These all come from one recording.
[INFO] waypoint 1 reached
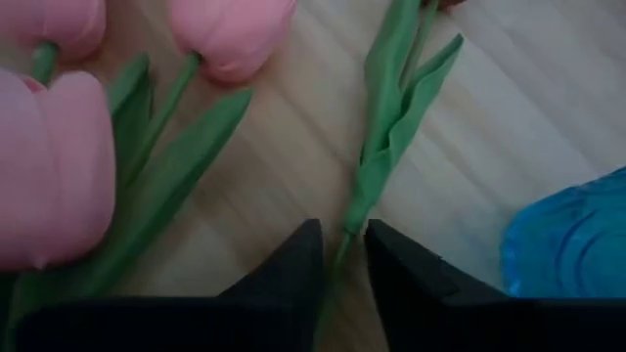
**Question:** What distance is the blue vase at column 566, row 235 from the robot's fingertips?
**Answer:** 2.5 inches from the fingertips.

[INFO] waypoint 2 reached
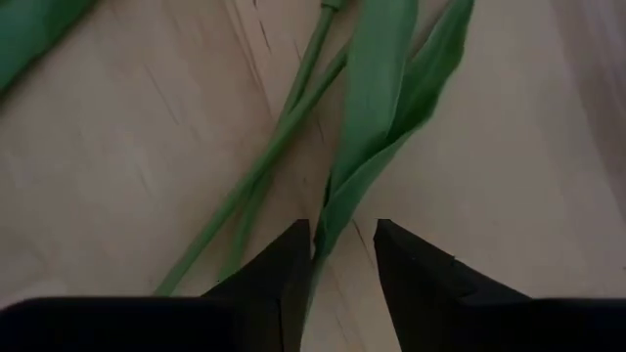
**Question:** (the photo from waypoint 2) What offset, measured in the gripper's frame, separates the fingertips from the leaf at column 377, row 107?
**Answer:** About 0.3 inches right, 1.6 inches up and 0.0 inches forward.

